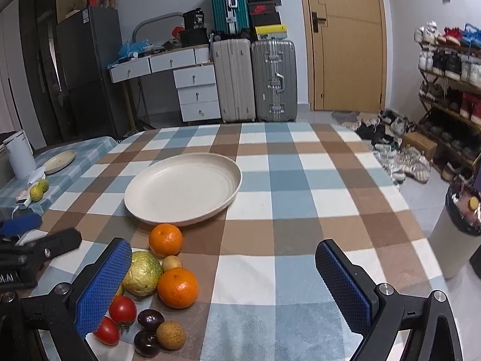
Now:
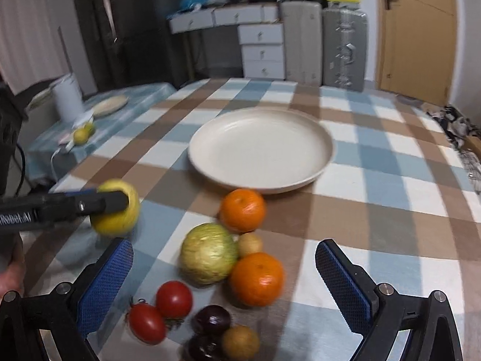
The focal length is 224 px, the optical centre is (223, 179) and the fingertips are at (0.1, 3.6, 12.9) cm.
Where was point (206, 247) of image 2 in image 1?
[135, 266]
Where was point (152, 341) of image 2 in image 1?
[111, 343]
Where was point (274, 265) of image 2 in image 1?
[187, 274]
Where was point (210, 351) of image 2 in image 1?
[150, 341]
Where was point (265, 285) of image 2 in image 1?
[181, 289]
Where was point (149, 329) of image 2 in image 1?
[108, 334]
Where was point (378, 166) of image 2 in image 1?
[288, 186]
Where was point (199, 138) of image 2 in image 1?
[133, 188]
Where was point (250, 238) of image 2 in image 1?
[171, 258]
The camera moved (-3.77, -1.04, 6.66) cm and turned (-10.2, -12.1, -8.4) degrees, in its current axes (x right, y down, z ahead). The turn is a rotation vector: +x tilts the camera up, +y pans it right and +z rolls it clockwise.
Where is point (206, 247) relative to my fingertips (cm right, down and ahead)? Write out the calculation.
Match in image 1: (135, 266)
Lens distortion: too large to triangulate
Depth by eye ≈ 15.4 cm
Right of the camera = (x - centre x) * depth / focal length = (206 - 223) * 15.4 / 224 = -1.2 cm
Down from the camera = (y - centre y) * depth / focal length = (247 - 179) * 15.4 / 224 = 4.7 cm
Offset = (right, down, depth) - fingertips = (-1.2, 4.7, 15.4) - (0.1, 3.6, 12.9) = (-1.3, 1.1, 2.5) cm
Would the fingertips close on that exact spot? no
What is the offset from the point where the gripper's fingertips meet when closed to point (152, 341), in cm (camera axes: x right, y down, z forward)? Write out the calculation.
Match in image 1: (111, 343)
Lens distortion: too large to triangulate
Depth by eye ≈ 12.6 cm
Right of the camera ≈ -5.2 cm
Down from the camera ≈ 11.9 cm
Offset = (right, down, depth) - fingertips = (-5.2, 11.9, 12.6) - (0.1, 3.6, 12.9) = (-5.3, 8.3, -0.3) cm
Would the fingertips close on that exact spot? no
